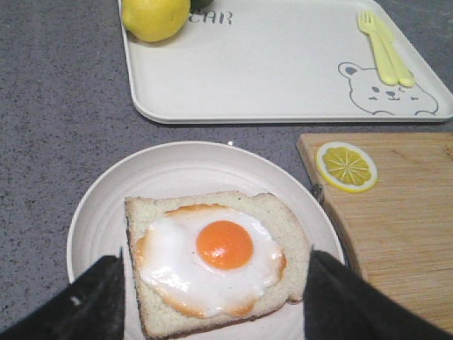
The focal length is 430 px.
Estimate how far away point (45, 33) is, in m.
0.466
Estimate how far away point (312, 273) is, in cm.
10.9
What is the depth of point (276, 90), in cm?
47.8
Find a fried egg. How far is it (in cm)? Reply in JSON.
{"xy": [209, 258], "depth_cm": 30.0}
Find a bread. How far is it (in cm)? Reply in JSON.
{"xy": [162, 322], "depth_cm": 27.6}
